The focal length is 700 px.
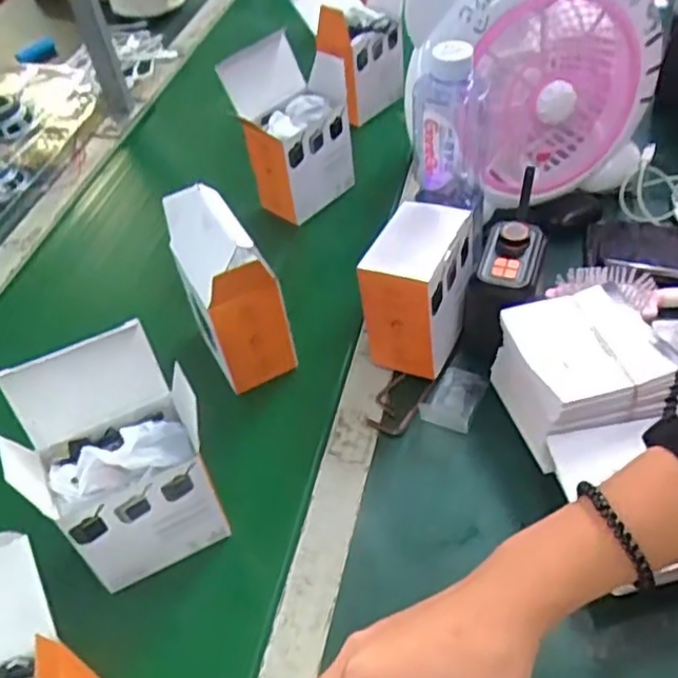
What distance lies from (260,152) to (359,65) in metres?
0.223

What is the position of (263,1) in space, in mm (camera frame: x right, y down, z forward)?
(-160, -716, 1493)

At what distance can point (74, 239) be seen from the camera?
2.965ft

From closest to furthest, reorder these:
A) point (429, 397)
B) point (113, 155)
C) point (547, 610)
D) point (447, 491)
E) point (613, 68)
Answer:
1. point (547, 610)
2. point (447, 491)
3. point (429, 397)
4. point (613, 68)
5. point (113, 155)

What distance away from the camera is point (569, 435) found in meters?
0.517

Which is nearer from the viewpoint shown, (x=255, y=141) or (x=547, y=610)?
(x=547, y=610)

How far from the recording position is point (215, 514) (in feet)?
1.695

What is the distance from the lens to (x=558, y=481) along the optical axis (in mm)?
532

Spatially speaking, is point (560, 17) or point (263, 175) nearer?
point (560, 17)

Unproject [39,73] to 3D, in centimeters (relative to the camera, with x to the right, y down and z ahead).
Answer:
(-41.2, -36.6, 96.8)

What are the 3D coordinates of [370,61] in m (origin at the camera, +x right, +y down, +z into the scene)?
(0.039, -0.352, 0.892)

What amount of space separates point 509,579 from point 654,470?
0.084m

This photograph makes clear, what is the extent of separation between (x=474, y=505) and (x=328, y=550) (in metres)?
0.115

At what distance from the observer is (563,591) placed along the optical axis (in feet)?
1.018

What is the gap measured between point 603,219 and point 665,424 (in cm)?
43.2

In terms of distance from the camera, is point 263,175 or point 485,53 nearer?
point 485,53

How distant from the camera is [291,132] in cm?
73.6

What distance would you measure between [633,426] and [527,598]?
25.2cm

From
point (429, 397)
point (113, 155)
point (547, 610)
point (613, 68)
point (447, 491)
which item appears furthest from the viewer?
point (113, 155)

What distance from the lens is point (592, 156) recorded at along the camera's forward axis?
0.767 metres

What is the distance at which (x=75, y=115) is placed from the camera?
975 mm

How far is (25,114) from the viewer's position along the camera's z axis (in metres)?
0.887

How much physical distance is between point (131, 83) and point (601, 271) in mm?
735
